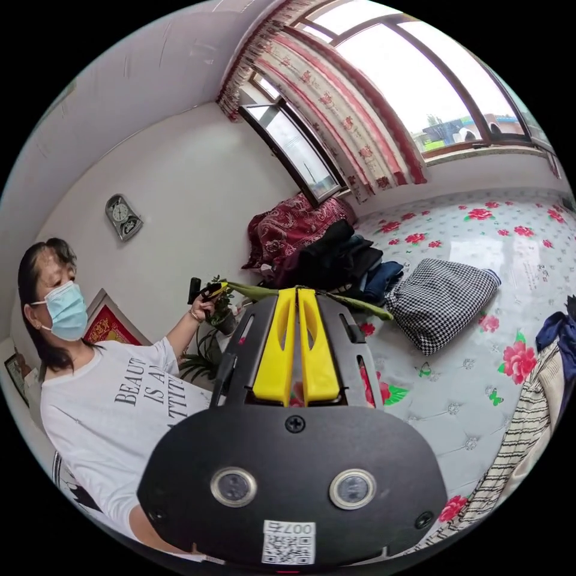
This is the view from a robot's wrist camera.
- I'd like the distance from the camera to the spot at (226, 251).
(a) 3.54 meters (b) 0.77 meters (c) 2.13 meters (d) 1.28 meters
- c
- Please report the distance between the lens and the spot at (175, 291).
(a) 2.61 meters (b) 1.86 meters
- b
- Guess how far the spot at (249, 212) is from the lens.
(a) 1.00 meters (b) 2.22 meters (c) 3.29 meters (d) 1.49 meters
- b
- Can you tell me which is farther away, the spot at (176, 239) or the spot at (334, 240)?
(a) the spot at (334, 240) (b) the spot at (176, 239)
- b
